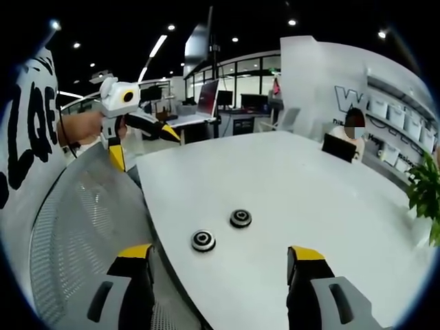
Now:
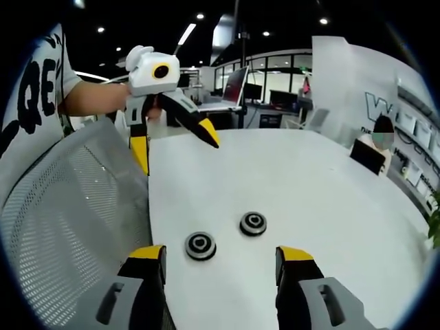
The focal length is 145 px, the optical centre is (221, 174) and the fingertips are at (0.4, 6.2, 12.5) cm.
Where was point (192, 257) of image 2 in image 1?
[197, 249]
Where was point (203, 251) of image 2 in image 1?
[206, 244]
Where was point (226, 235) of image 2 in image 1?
[220, 230]
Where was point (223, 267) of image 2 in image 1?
[223, 256]
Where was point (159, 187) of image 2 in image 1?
[155, 197]
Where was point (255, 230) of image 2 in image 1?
[243, 223]
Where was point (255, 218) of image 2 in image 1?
[241, 214]
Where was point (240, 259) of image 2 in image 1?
[236, 246]
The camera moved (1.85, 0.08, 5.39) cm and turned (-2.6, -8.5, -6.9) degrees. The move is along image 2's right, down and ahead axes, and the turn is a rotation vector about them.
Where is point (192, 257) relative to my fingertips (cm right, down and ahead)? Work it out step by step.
Same point in image 1: (197, 249)
Lens distortion: noticeable, but triangulation still works here
With the camera's turn undone = (197, 249) rotated by (2.6, 8.5, 6.9) degrees = (211, 238)
Disparity in x = 211 - 192 = 19 px
Pixels from centre = 211 - 221 = -10 px
Depth = (focal length * move right - pixels from centre * move ahead) / disparity = (145 * 1.85 - (-10) * 5.39) / 19 = (268.25 - (-53.9)) / 19 = 322.15 / 19 = 17.0 cm
Right of the camera ≈ -3.8 cm
Down from the camera ≈ 11.2 cm
From the fingertips = (right, down, depth) - fingertips = (-3.8, 11.2, 17.0) - (0.4, 6.2, 12.5) = (-4.2, 5.0, 4.5) cm
Would the fingertips close on that exact spot? no
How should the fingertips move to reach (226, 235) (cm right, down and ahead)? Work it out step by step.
Same point in image 1: (220, 230)
Lens distortion: too large to triangulate
Estimated depth ≈ 21.5 cm
Right of the camera ≈ 0.8 cm
Down from the camera ≈ 9.6 cm
From the fingertips = (right, down, depth) - fingertips = (0.8, 9.6, 21.5) - (0.4, 6.2, 12.5) = (0.4, 3.4, 9.0) cm
Would the fingertips close on that exact spot? no
